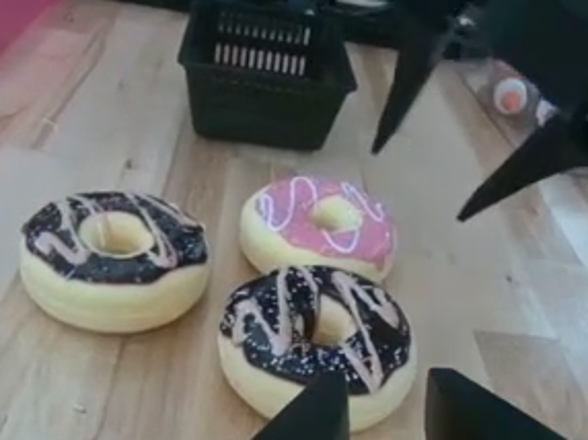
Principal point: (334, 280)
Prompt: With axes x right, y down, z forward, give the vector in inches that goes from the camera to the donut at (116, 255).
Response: (-3.6, -0.4, 11.1)

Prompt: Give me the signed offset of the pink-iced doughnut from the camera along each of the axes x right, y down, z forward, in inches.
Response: (-0.4, -1.2, 13.9)

